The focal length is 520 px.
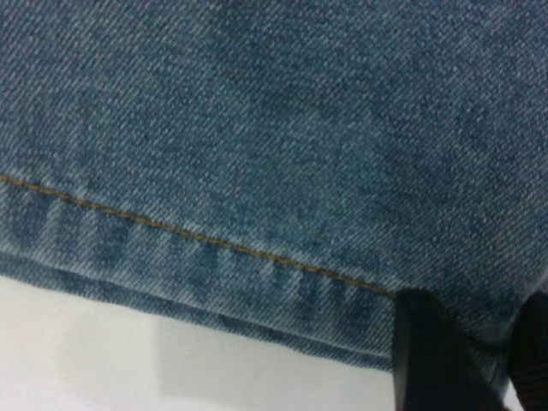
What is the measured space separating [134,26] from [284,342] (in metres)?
0.086

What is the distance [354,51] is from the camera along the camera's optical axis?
0.116 meters

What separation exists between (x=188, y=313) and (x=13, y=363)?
0.177 ft

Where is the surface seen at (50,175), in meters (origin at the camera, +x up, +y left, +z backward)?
(0.009, 0.054, -0.125)

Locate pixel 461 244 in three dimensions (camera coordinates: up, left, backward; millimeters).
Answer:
(-8, -41, -120)

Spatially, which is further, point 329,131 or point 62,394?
point 62,394

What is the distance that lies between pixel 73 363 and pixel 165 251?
49 millimetres

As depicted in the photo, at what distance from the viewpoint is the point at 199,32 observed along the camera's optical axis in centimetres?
11.8

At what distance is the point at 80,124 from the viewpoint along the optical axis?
12.3 cm

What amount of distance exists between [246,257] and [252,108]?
35 mm

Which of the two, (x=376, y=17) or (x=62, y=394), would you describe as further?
(x=62, y=394)

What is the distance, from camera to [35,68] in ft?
0.398

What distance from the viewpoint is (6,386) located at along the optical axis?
0.151 metres

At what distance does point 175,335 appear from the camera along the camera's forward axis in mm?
145

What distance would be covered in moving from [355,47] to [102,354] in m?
0.105

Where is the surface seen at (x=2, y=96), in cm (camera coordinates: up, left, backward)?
(2.7, 6.4, -12.2)

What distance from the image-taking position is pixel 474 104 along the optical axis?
117 mm

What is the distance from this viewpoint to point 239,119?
0.397 ft

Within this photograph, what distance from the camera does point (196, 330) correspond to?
0.473ft

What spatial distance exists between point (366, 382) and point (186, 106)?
0.090 meters
